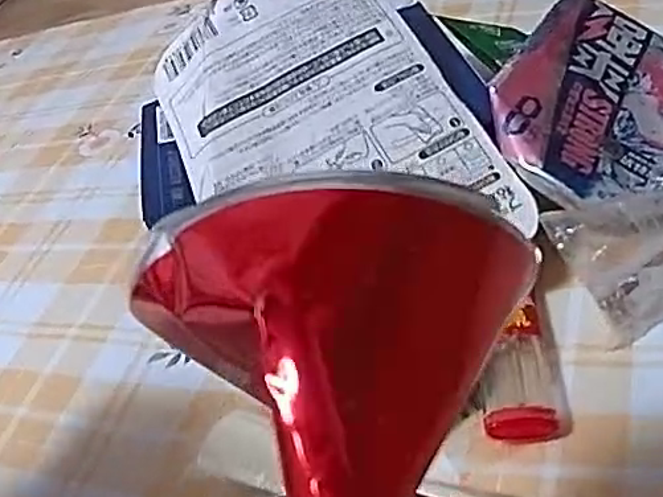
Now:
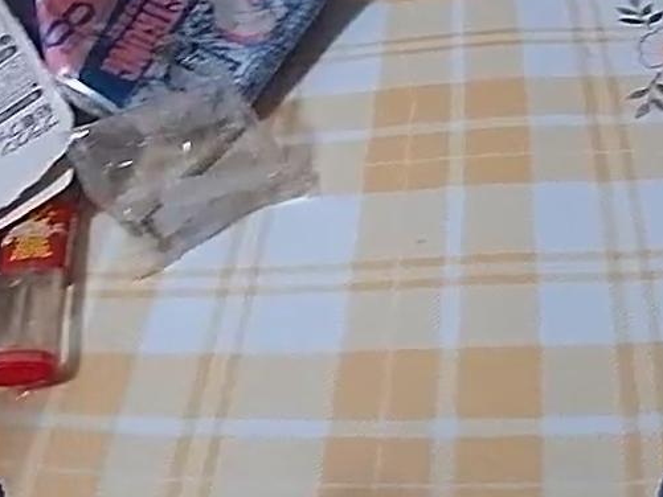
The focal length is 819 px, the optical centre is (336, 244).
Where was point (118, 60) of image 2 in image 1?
[571, 154]
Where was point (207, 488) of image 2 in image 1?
out of view
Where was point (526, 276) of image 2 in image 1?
out of view
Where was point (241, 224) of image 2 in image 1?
out of view
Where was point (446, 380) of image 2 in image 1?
out of view
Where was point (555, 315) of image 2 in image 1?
out of view
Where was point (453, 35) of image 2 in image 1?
out of view
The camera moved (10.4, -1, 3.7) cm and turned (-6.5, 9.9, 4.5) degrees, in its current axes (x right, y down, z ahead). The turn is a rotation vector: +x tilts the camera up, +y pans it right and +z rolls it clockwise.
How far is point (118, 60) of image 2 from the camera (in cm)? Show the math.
Same point in image 1: (571, 154)
Lens distortion: too large to triangulate
Depth by eye ≈ 25.9 cm
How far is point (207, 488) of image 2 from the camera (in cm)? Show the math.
Same point in image 1: out of view, so can't triangulate
Depth by eye ≈ 18.3 cm
